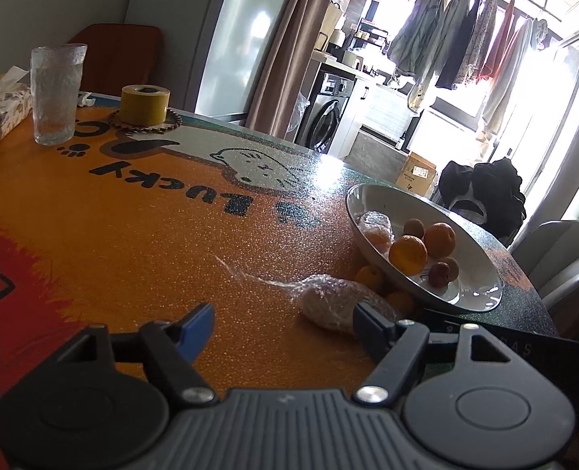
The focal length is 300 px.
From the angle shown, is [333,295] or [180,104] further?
[180,104]

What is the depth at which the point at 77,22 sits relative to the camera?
67.9 centimetres

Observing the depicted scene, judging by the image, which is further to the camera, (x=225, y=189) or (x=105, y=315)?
(x=225, y=189)

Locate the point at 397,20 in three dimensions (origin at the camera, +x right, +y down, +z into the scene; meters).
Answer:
(1.010, -1.991, 2.094)

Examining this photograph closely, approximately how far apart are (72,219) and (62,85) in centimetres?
18.3

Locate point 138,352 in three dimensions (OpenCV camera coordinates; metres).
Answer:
(-0.052, 0.041, 0.087)

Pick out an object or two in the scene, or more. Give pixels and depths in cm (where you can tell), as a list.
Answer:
- grey chair (561, 262)
- yellow tape roll (145, 104): 37.2 cm
- drinking glass (57, 95)

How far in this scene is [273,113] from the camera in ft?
3.868

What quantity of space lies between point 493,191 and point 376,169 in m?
1.775

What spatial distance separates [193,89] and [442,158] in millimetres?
2373

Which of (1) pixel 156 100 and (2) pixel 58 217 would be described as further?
(1) pixel 156 100

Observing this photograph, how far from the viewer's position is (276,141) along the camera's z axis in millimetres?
494

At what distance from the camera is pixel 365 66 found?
231.6 centimetres

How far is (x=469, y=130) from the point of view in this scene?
2167 mm

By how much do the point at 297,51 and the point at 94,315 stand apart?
1.239 m

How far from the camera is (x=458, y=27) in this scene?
142.0 cm

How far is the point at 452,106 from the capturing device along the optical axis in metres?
2.186

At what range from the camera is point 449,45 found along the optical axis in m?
1.504
